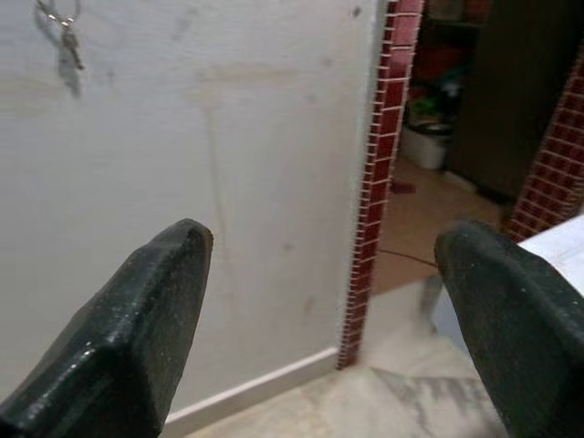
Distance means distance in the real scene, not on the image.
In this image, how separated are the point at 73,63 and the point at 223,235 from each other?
35.8 centimetres

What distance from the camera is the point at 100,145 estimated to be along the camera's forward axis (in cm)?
52.5

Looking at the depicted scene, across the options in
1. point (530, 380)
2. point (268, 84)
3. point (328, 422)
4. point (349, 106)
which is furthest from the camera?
point (328, 422)

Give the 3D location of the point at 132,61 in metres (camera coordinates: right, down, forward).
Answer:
(-0.209, -0.202, 0.494)

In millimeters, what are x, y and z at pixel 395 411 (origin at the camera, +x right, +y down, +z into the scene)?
(277, 515, 942)

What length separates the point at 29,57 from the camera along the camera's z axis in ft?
1.46

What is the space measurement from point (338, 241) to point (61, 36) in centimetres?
61.8

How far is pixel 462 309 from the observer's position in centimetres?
8.7

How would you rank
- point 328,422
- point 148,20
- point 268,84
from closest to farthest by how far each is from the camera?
point 148,20, point 268,84, point 328,422

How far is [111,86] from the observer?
0.50 metres

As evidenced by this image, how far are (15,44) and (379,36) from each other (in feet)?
1.72

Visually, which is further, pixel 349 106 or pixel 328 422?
pixel 328 422

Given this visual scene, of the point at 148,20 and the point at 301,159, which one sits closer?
the point at 148,20

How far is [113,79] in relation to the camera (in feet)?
1.62

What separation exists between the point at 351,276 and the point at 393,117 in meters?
0.39

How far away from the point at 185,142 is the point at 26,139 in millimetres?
206

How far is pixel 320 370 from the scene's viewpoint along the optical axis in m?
1.02

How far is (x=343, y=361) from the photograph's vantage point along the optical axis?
3.369ft

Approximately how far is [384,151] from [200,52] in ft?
1.29

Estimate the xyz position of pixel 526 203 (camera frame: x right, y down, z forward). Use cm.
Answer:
(89.9, -3.4, 137.1)

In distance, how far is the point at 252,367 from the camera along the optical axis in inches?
35.59

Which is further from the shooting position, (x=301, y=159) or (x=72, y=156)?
(x=301, y=159)

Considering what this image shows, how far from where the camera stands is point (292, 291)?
848mm
